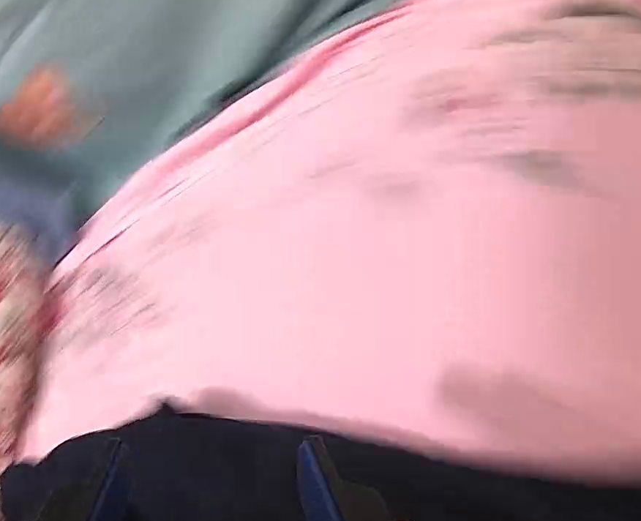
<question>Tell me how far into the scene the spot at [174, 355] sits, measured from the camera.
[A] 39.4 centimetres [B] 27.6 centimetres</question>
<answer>[A] 39.4 centimetres</answer>
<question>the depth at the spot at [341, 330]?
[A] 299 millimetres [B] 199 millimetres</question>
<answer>[A] 299 millimetres</answer>
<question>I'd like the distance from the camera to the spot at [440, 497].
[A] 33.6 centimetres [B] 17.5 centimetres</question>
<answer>[B] 17.5 centimetres</answer>
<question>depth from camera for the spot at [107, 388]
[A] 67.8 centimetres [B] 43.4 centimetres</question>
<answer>[B] 43.4 centimetres</answer>
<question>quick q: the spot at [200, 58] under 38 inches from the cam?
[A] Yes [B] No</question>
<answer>[A] Yes</answer>
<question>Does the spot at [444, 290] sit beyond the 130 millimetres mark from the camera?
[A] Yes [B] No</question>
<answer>[A] Yes</answer>
